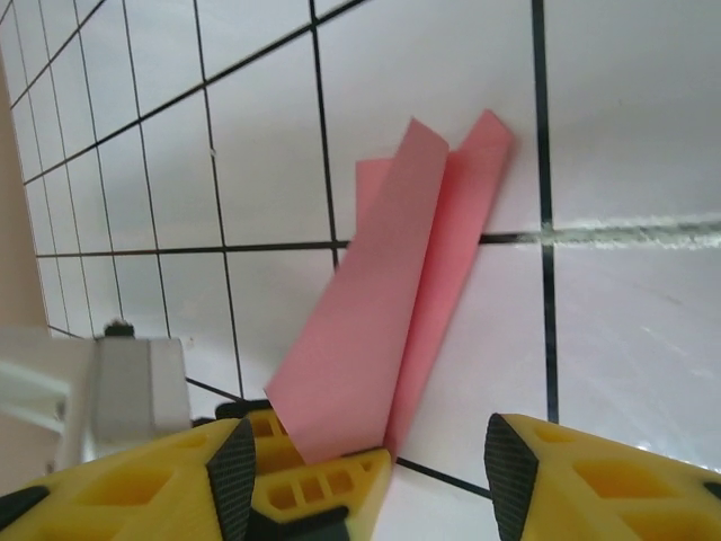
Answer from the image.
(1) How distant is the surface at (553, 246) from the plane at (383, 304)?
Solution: The plane at (383, 304) and the surface at (553, 246) sit about 6.3 cm from each other.
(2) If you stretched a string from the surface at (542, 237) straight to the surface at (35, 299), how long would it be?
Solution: Between the surface at (542, 237) and the surface at (35, 299), the distance is 73.3 cm.
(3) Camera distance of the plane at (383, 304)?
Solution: In this image, the depth of the plane at (383, 304) is roughly 16.8 cm.
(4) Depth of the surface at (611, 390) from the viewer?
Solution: Looking through the camera, the surface at (611, 390) is about 13.8 cm away.
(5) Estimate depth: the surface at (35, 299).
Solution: From the viewpoint of this photo, the surface at (35, 299) is 64.5 cm away.
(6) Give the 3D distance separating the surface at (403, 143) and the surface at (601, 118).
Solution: The distance separating the surface at (403, 143) and the surface at (601, 118) is roughly 6.1 cm.
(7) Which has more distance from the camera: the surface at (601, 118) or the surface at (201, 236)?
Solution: From the camera's viewpoint, the farther of the surface at (201, 236) and the surface at (601, 118) is the surface at (201, 236).
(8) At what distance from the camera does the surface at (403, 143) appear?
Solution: The range from the camera to the surface at (403, 143) is 15.4 cm.
